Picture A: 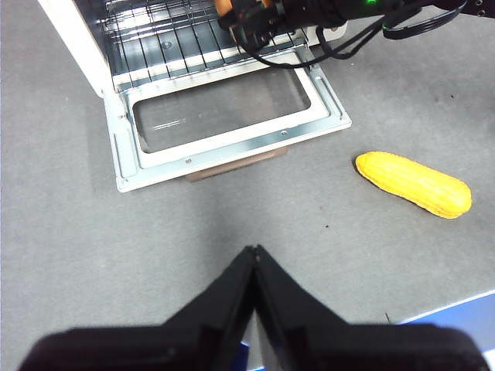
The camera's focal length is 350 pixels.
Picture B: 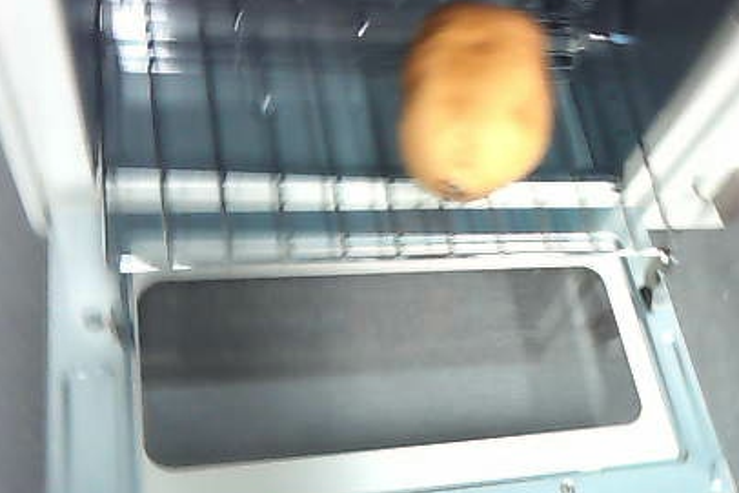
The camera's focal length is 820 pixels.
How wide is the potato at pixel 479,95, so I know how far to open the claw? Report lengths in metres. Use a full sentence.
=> The real width of the potato at pixel 479,95 is roughly 0.063 m.
